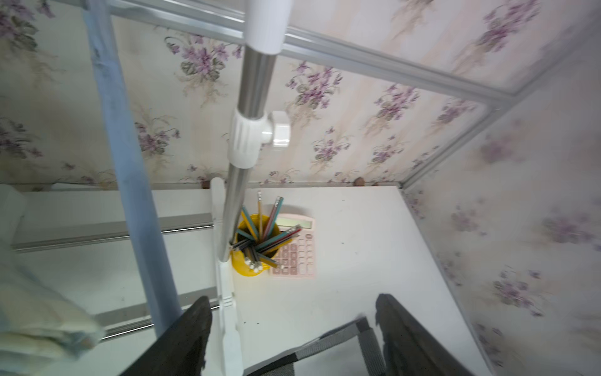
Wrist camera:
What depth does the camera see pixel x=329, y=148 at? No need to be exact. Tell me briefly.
The distance from the camera to pixel x=329, y=148 is 61 cm.

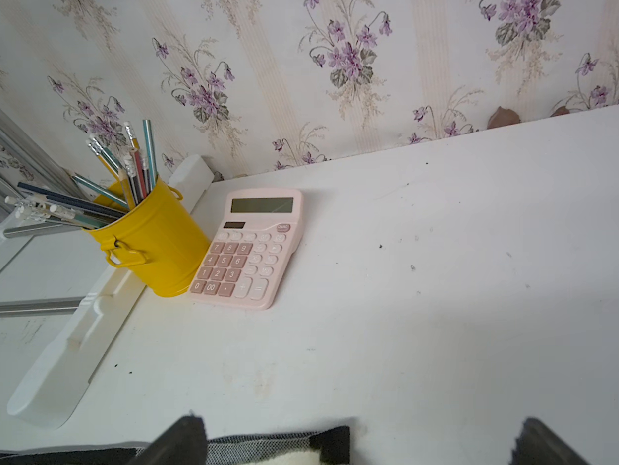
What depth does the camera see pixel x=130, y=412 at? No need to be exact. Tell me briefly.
The distance from the camera to pixel x=130, y=412 is 34 cm.

